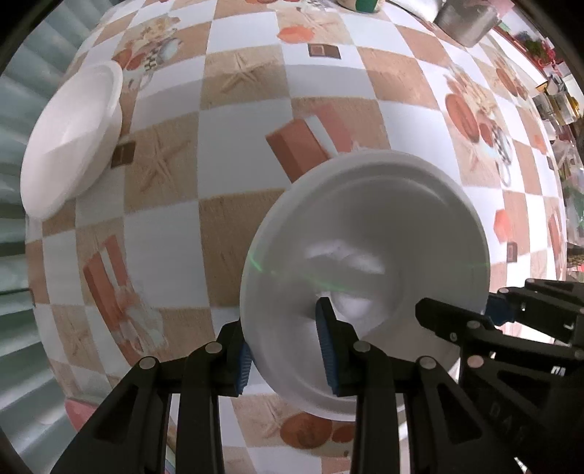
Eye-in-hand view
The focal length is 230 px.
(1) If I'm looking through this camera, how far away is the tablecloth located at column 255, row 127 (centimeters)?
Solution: 16.1 cm or so.
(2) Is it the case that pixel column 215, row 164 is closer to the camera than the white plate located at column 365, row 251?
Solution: no
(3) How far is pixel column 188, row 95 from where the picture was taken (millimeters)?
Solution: Roughly 158 mm.
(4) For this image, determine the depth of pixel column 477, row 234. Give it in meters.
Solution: Its depth is about 0.101 m.
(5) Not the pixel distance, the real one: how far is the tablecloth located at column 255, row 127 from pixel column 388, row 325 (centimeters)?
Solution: About 17.8 cm.
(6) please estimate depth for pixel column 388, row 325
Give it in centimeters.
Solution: 13.5 cm.
